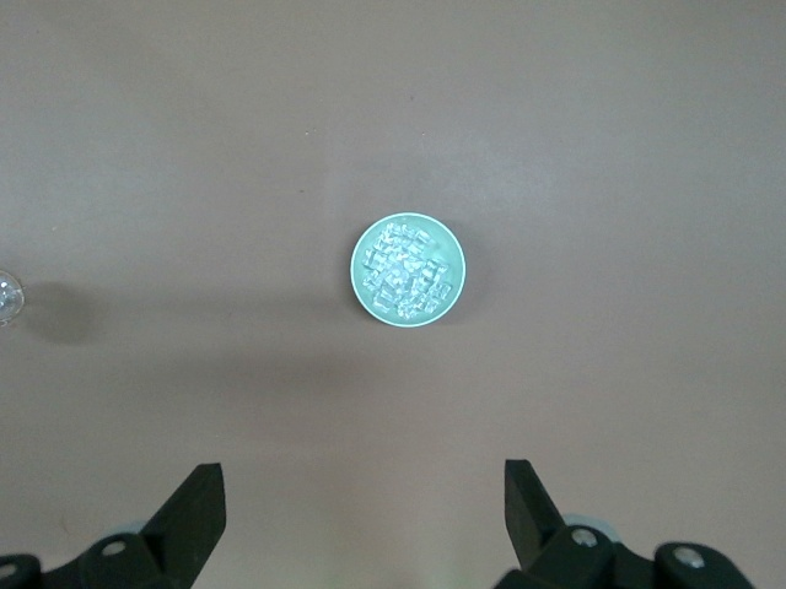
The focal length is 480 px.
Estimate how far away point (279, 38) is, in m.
0.568
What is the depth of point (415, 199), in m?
0.595
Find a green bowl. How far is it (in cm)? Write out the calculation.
Pixel: (415, 285)
Endpoints: (367, 310), (448, 230)
Size in the image = sqrt((448 - 367)^2 + (310 - 230)^2) = 114 px
True size: about 13.6 cm
Distance from the camera = focal length * true size / size in the image = 480 * 13.6 / 114 = 57.3 cm
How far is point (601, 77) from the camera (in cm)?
57.2
